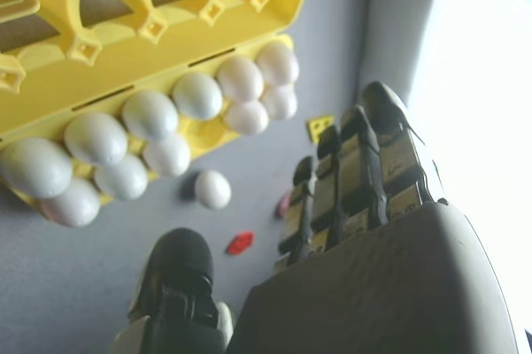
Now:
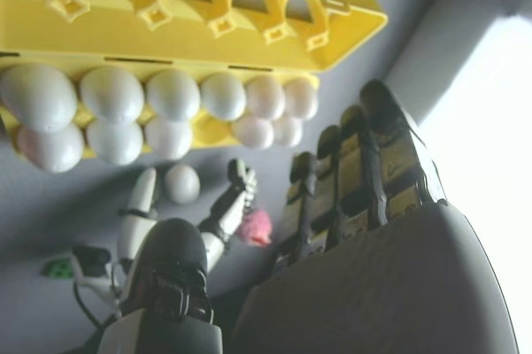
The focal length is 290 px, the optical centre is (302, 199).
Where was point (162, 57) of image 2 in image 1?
[121, 85]
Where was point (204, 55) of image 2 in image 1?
[159, 65]
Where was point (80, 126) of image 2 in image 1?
[86, 177]
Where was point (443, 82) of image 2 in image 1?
out of view
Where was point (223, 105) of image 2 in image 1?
[199, 106]
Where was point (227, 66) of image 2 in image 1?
[188, 66]
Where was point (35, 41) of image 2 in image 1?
[7, 121]
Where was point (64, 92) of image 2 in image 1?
[53, 155]
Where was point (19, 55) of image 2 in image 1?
[2, 139]
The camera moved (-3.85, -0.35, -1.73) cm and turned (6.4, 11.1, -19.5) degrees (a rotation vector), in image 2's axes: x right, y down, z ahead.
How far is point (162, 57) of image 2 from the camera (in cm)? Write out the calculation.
In image 1: (121, 85)
Lens distortion: small
Without the rotation = (121, 85) rotated by (-6.4, -11.1, 19.5) degrees = (96, 41)
Shift in x = 96 − 162 = -66 px
Pixels from centre = 96 − 302 = -206 px
Depth = (focal length × move right − pixels from centre × move ahead) ÷ shift = (290 × (-3.85) − (-206) × (-1.73)) ÷ (-66) = (-1116.5 − 356.38) ÷ (-66) = -1472.88 ÷ (-66) = 22.3 cm
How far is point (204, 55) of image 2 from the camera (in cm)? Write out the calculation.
In image 1: (159, 65)
Lens distortion: small
Without the rotation = (159, 65) rotated by (-6.4, -11.1, 19.5) degrees = (146, 40)
Shift in x = 146 − 204 = -58 px
Pixels from centre = 146 − 302 = -156 px
Depth = (focal length × move right − pixels from centre × move ahead) ÷ shift = (290 × (-3.85) − (-156) × (-1.73)) ÷ (-58) = (-1116.5 − 269.88) ÷ (-58) = -1386.38 ÷ (-58) = 23.9 cm
